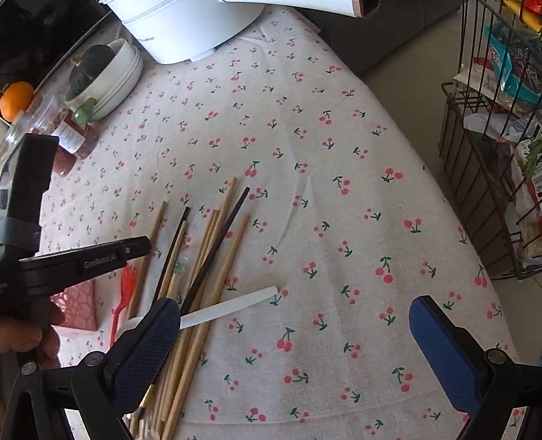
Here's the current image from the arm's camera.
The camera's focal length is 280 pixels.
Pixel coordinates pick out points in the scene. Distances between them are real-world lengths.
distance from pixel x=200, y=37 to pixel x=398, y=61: 550 mm
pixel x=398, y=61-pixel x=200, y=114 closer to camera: Pixel x=200, y=114
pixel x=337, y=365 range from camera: 166 mm
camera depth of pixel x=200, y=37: 325 mm
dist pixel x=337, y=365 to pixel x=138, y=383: 139 mm
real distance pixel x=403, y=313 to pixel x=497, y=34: 278 mm
